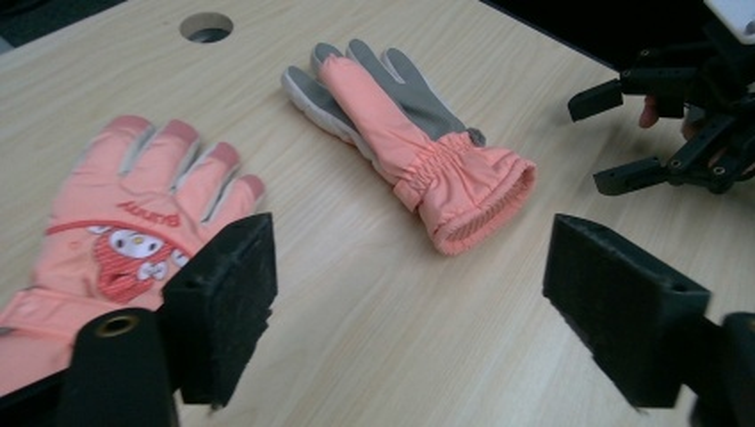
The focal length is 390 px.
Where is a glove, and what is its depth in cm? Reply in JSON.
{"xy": [460, 182], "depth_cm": 25.4}
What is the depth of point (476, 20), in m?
0.427
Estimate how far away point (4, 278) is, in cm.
23.7
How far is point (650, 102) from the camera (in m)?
0.307
